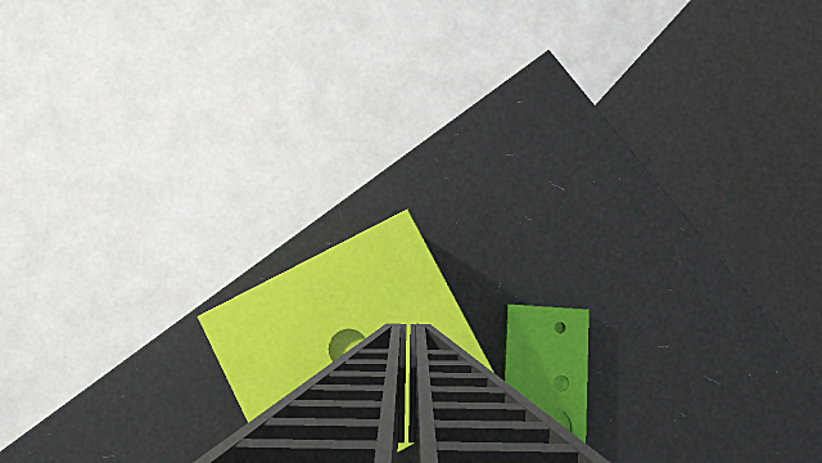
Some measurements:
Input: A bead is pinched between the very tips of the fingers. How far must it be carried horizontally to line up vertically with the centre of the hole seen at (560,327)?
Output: 11 cm.
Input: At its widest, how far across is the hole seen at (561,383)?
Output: 1 cm.
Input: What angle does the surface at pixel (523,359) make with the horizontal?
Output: 0°.
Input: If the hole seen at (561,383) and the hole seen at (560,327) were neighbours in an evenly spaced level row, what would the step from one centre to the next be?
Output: 4 cm.
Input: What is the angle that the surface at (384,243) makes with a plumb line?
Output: 90°.
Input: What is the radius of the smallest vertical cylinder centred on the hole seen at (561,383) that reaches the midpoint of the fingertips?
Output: 11 cm.
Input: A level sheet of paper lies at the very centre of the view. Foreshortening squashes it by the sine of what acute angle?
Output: 81°.
